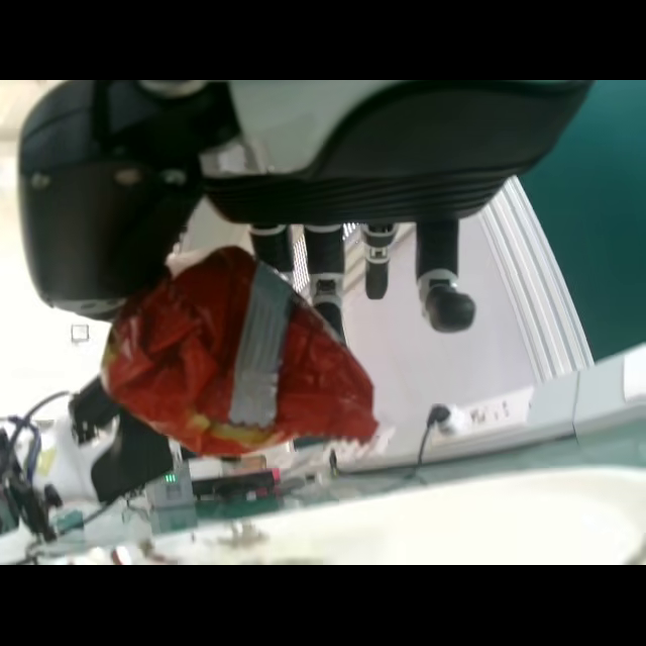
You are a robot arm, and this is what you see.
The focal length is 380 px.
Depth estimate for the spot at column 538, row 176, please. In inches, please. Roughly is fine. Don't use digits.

Twenty-five inches.

